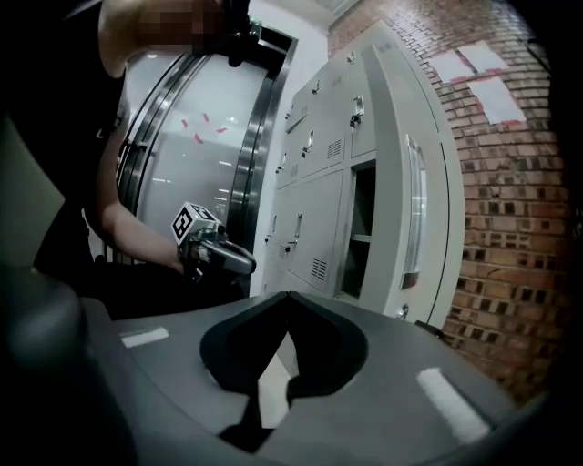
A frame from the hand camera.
**how far away is the spot at pixel column 184, row 185 from the camera in this shot
No need to be exact.**
34 in.

**Hey, which is nearer the camera, the spot at pixel column 273, row 210 or the spot at pixel column 306, row 197?**
The spot at pixel column 306, row 197.

**Which one is closer up, the spot at pixel column 316, row 286 or the spot at pixel column 201, row 227?**
The spot at pixel column 201, row 227.

**Work out how far the spot at pixel column 331, row 225 is from the camera's viewpoint. No need to be exact.**
18 in.

**What's the range from the camera to the spot at pixel column 286, row 170? No need to be exact.**
33 in.

